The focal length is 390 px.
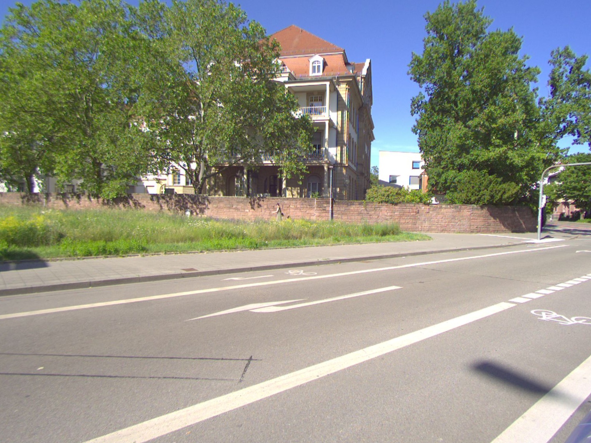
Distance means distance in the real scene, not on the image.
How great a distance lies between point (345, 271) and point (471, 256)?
23.4ft

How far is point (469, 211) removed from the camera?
3179cm

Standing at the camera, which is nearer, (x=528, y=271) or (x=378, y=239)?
(x=528, y=271)

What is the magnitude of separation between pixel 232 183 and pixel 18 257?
36693 mm

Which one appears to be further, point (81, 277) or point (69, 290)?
point (81, 277)

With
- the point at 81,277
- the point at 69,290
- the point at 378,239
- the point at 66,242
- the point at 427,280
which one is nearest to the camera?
the point at 69,290

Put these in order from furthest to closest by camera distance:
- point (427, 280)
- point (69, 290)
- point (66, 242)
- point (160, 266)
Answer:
point (66, 242), point (160, 266), point (427, 280), point (69, 290)

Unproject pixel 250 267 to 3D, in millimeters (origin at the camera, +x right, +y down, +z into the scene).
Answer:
(-1217, 1195, 10575)

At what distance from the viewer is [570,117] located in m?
30.8

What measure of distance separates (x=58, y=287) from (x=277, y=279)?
4.47 m

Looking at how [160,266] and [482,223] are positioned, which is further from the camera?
[482,223]

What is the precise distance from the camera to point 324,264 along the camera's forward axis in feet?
39.1

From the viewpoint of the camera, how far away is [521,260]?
13.8 metres

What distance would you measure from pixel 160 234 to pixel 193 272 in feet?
16.2

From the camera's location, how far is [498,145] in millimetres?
32919

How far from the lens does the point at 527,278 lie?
9.80m

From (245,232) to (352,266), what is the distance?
583 cm

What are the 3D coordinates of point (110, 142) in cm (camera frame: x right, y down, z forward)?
(-1395, -574, 2919)

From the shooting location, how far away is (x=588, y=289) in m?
8.38

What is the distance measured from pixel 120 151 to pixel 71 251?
64.6 feet

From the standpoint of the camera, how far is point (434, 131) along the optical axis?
1568 inches

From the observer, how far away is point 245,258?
11.7m

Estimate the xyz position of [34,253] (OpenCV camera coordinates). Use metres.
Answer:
(-6.86, 0.80, 10.16)
